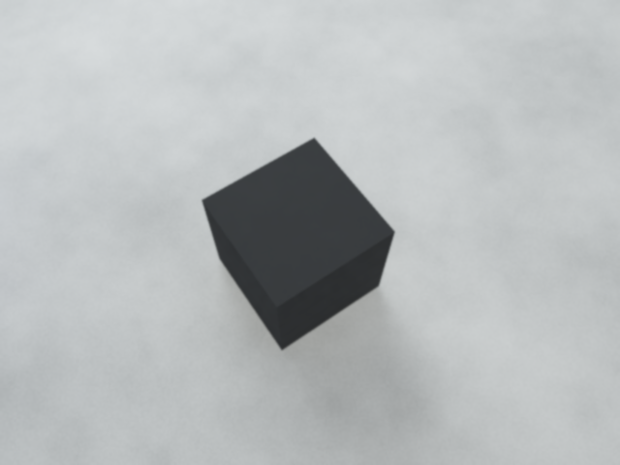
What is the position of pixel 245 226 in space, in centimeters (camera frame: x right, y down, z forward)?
(-2.1, -0.2, 19.5)

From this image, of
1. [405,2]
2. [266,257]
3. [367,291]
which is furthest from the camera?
[405,2]

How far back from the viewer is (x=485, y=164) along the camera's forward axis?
26.5cm

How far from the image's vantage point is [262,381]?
21.8 cm

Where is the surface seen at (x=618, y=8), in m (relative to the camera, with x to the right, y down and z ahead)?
(0.165, -0.120, 0.313)

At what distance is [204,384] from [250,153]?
0.105 metres

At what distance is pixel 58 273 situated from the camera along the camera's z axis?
0.238 m

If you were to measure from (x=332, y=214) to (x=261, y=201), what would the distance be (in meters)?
0.025

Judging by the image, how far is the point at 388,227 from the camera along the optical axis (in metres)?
0.195

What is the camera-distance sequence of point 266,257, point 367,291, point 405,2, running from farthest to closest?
point 405,2 → point 367,291 → point 266,257

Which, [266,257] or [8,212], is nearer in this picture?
[266,257]

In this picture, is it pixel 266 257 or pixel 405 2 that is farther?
pixel 405 2

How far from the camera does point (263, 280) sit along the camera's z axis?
0.610 ft

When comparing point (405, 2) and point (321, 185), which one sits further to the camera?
point (405, 2)

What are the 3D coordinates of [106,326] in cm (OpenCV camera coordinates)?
(-7.9, 3.7, 22.7)

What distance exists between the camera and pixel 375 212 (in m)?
0.198

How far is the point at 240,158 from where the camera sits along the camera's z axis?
0.869 ft

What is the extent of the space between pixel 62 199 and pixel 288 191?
11.3cm

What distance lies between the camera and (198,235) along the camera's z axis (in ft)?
0.808

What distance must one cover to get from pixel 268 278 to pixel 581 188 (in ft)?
0.512

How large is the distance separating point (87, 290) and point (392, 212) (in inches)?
5.12

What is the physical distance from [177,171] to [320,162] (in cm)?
8.3

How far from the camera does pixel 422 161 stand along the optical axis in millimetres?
265
